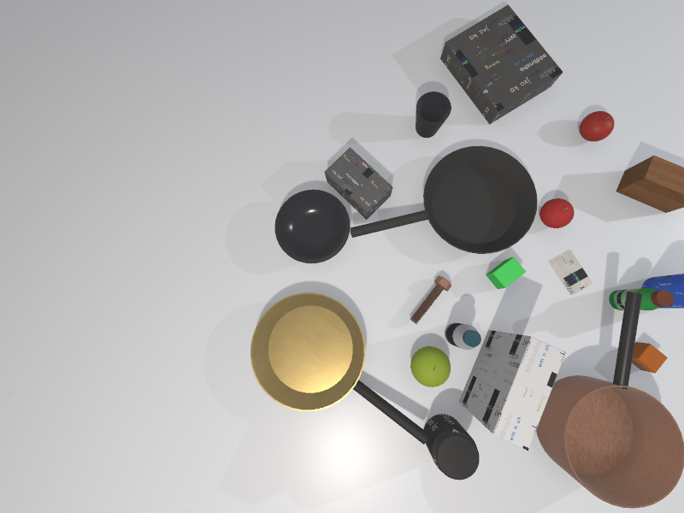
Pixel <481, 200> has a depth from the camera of 81.3 cm.
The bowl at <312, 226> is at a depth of 82.5 cm.
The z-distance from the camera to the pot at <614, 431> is 72.9 cm.
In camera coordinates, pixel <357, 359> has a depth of 75.5 cm.
